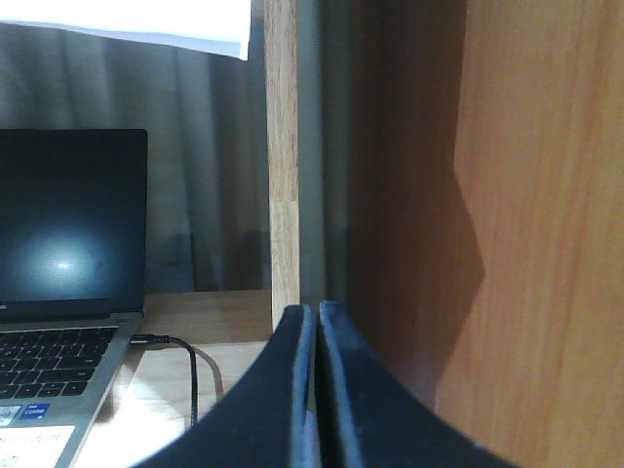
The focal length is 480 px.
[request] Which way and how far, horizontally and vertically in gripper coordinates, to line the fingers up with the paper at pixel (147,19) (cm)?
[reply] To center the paper at pixel (147,19) on the tool axis, the gripper moves 6.6 cm to the left and 7.6 cm up.
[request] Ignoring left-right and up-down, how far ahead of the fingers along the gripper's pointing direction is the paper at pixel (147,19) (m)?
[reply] The paper at pixel (147,19) lies ahead of the gripper tips, along the gripper axis, by 0.114 m.
